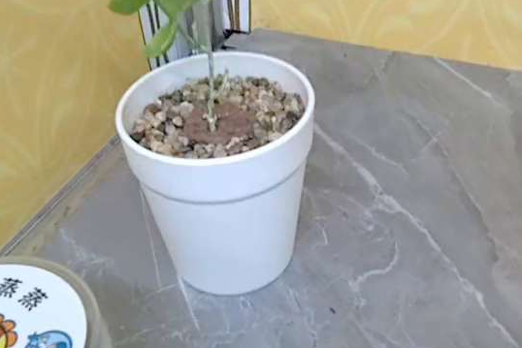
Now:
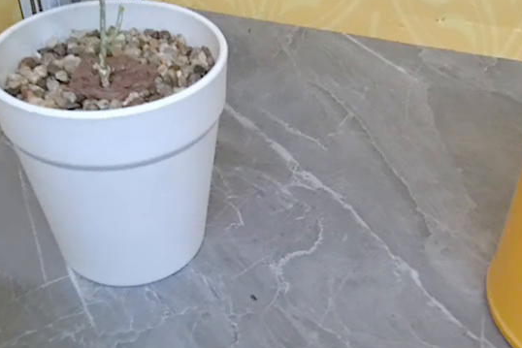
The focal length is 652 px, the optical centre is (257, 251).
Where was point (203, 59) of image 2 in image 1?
[295, 105]
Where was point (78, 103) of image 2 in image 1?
[189, 147]
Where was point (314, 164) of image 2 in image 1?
[396, 189]
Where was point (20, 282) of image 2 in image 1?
[140, 288]
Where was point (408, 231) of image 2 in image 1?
[478, 256]
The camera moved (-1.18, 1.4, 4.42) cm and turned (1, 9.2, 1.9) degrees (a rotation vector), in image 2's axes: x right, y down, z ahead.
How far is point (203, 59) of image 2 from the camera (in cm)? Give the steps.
Same point in image 1: (295, 105)
Lens distortion: small, but non-square pixels can throw off triangulation
Depth ≈ 25.8 cm
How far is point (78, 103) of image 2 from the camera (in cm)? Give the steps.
Same point in image 1: (189, 147)
Lens distortion: small, but non-square pixels can throw off triangulation
Depth ≈ 23.7 cm
